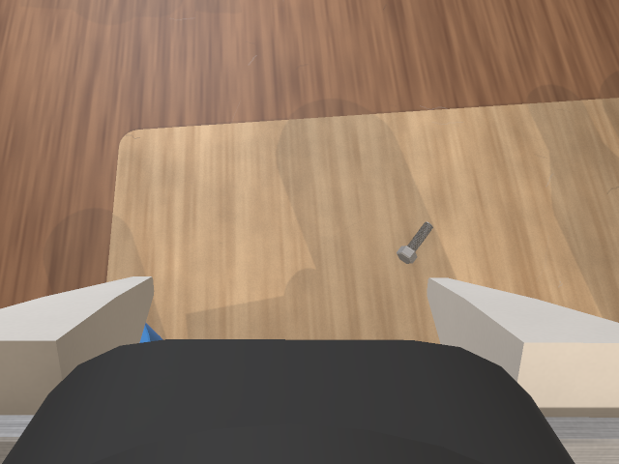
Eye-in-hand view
Length of the straight line joining the bolt seen at <414, 245> and the spot at <107, 142>, in meters? Just the number.

0.204

In the actual world, the spot at <456, 17> is how far from the spot at <318, 130>, in meters? Just the number.

0.137

Along the viewing direction, how far away is the bolt seen at <414, 245>, in meters? Just the number.

0.309

I'm checking: the spot at <109, 140> further than 0.74 metres from the camera? Write 1 for yes and 0 for no.

0

Which of the spot at <369, 284> or the spot at <456, 17> is the shorter distance from the camera?

spot at <369, 284>

